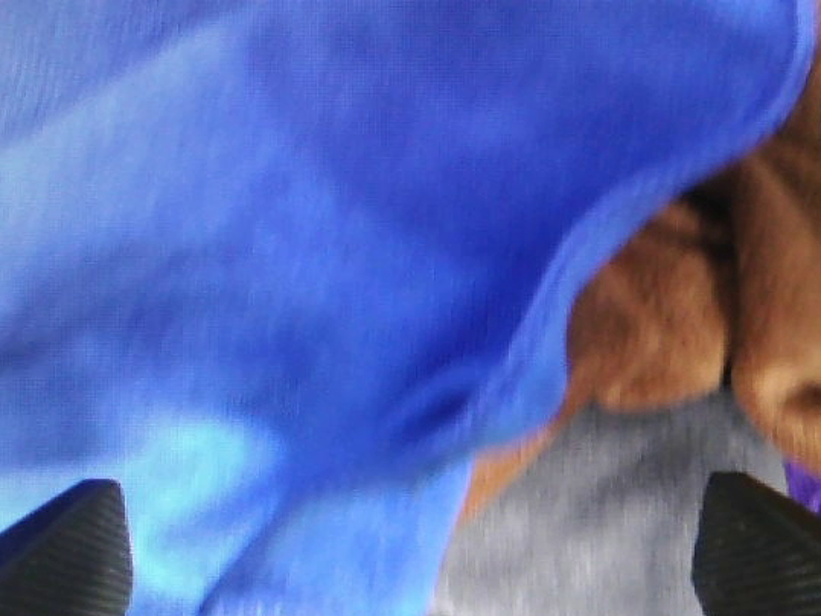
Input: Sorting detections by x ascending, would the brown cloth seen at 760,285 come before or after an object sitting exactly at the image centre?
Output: after
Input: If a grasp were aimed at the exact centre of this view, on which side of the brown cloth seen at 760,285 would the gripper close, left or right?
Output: left
